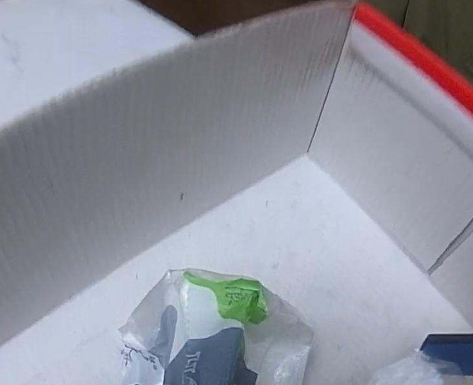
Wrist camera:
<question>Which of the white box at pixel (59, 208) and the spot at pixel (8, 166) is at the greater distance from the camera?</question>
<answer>That's the white box at pixel (59, 208).</answer>
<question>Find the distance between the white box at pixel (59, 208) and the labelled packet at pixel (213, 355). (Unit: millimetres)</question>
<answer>Best guess: 79 mm.</answer>
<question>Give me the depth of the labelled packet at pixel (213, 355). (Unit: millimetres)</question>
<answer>About 144 mm from the camera.</answer>
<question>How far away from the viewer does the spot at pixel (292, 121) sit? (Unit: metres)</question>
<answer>Approximately 0.247 m.</answer>
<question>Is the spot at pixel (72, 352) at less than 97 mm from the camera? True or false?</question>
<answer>False.</answer>
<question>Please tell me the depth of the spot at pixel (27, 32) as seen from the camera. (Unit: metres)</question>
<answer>That's 0.342 m.</answer>
